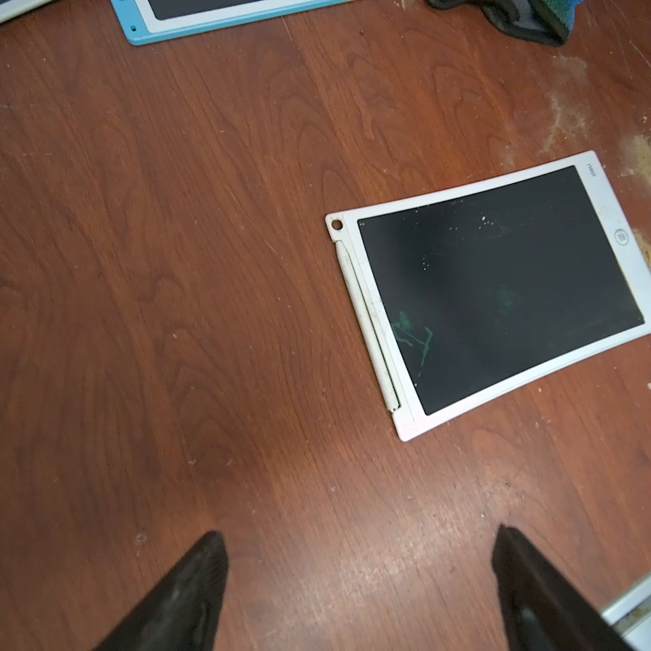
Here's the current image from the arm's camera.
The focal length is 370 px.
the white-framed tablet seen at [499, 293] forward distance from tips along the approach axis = 20.0 centimetres
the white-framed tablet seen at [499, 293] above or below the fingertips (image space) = above
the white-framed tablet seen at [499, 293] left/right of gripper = right
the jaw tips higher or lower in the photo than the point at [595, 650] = higher
